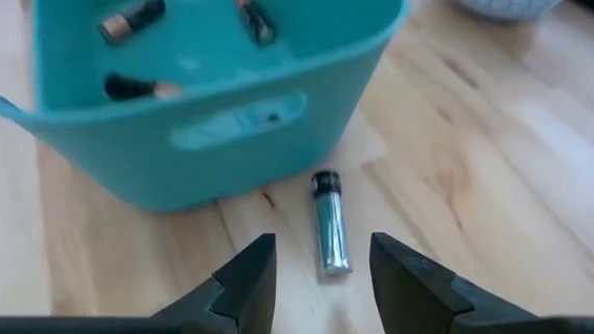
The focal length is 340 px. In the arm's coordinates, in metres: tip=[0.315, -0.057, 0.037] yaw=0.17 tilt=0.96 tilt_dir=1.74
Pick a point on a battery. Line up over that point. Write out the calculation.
Battery: at (330, 222)
Where the gripper would land: (311, 291)
Error right in the picture ≈ 0.009 m
Error up in the picture ≈ 0.029 m
Picture right, in the arm's axes = (cos(yaw), sin(yaw)) = (cos(0.17), sin(0.17)) = (0.986, 0.169)
Picture up, in the arm's axes = (-sin(yaw), cos(yaw)) = (-0.169, 0.986)
Move = error right × picture right + error up × picture up = 0.009 × (0.986, 0.169) + 0.029 × (-0.169, 0.986) = (0.004, 0.030) m
New position = tip + move = (0.315, -0.057) + (0.004, 0.030) = (0.319, -0.027) m
Distance to move = √(0.004² + 0.030²) = 0.030 m
Lined up to begin with (within 0.02 m)? 0.030 ≥ 0.02, so no
